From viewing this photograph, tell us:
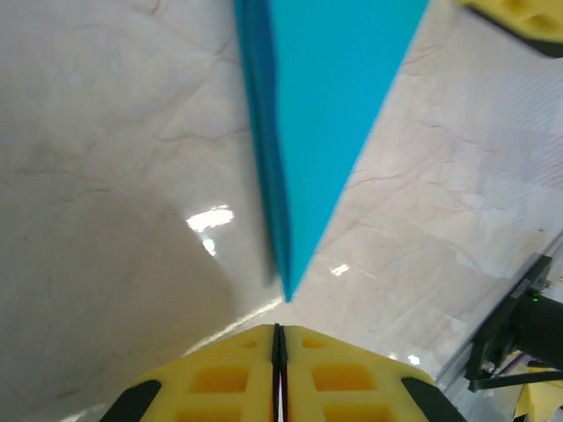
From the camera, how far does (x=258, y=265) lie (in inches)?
3.81

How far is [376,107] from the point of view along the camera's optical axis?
10.9 centimetres

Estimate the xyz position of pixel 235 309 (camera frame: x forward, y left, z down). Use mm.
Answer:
(96, 11, 27)

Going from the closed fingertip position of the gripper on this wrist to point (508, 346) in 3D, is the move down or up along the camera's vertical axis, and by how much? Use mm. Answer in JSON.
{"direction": "down", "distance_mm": 101}

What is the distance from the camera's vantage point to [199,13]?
6.6cm

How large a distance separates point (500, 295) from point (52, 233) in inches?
14.76

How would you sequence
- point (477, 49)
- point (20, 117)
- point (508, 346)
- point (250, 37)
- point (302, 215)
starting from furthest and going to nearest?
point (508, 346)
point (477, 49)
point (302, 215)
point (250, 37)
point (20, 117)

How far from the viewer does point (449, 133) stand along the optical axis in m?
0.152

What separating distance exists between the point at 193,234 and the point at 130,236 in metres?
0.014

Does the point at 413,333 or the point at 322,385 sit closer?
the point at 322,385

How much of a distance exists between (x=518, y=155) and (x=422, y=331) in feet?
0.445

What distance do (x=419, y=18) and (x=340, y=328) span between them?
0.114 meters

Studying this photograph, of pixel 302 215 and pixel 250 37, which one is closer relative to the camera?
pixel 250 37

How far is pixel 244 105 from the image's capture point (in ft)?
0.258

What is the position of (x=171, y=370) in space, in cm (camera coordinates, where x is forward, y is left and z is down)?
(6.6, 2.0, 3.1)

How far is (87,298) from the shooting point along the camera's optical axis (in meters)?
0.068

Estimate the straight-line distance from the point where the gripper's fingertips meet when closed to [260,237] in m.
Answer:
0.029

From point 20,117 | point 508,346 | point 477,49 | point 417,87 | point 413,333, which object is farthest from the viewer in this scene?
point 508,346

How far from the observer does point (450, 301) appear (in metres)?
0.224

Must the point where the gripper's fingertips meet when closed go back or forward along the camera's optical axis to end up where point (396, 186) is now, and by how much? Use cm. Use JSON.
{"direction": "forward", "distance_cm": 4.2}

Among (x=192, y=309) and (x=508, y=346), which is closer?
(x=192, y=309)

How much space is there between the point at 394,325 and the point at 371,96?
11.9 cm

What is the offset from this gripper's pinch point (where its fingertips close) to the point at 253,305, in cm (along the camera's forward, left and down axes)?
(0.8, 0.7, -0.8)

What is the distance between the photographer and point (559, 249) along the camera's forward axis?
48.9 cm

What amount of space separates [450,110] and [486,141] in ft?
0.176

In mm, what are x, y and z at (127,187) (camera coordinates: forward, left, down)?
(67, 29, -5)

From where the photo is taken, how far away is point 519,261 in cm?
33.6
